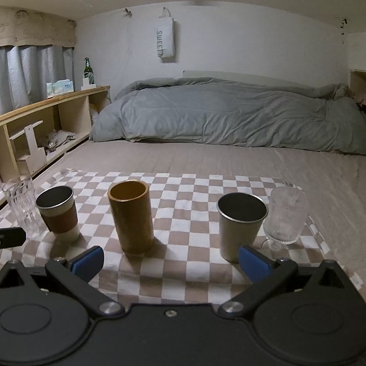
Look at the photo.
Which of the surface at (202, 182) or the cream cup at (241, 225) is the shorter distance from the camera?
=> The cream cup at (241, 225)
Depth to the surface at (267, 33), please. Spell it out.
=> One hundred fifteen centimetres
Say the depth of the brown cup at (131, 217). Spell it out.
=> Thirty-three centimetres
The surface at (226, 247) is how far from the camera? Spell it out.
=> Thirty-four centimetres
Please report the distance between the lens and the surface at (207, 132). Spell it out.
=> One hundred fourteen centimetres
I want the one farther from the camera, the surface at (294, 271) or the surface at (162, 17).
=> The surface at (162, 17)
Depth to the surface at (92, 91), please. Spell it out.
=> One hundred twenty centimetres
